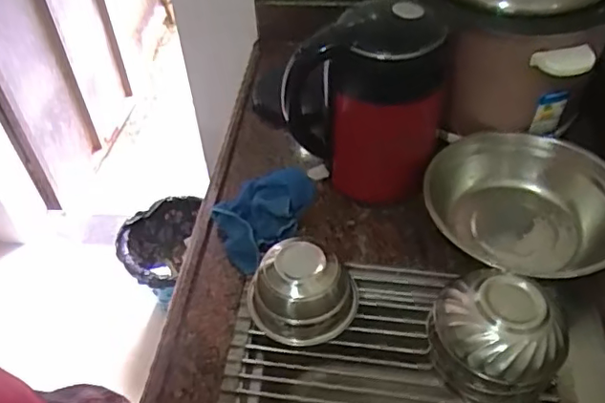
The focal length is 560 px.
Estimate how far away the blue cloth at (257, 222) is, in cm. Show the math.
Opposite edges: (224, 251), (307, 174)
True size: about 15.6 cm
Size in pixels = sqrt((307 - 224)^2 + (251 - 174)^2) = 113 px
Distance from the camera = focal length * true size / size in pixels = 560 * 15.6 / 113 = 77.3 cm
